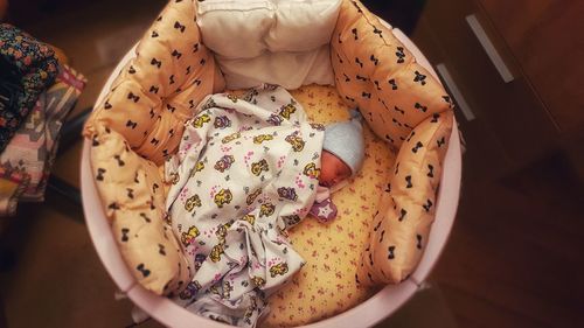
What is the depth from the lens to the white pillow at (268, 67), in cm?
117.5
